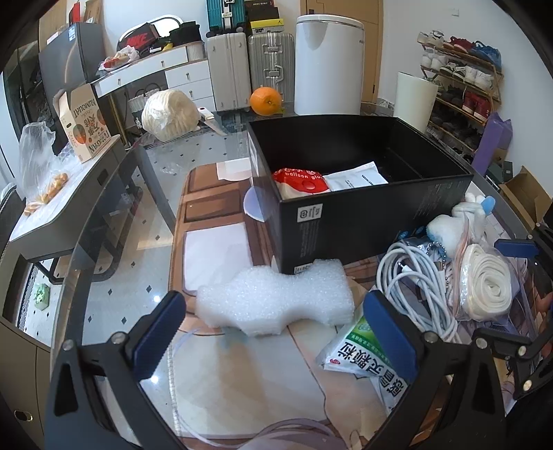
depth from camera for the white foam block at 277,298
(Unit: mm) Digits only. 116
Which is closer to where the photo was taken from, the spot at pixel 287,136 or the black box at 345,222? black box at 345,222
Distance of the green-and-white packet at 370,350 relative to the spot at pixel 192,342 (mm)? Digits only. 111
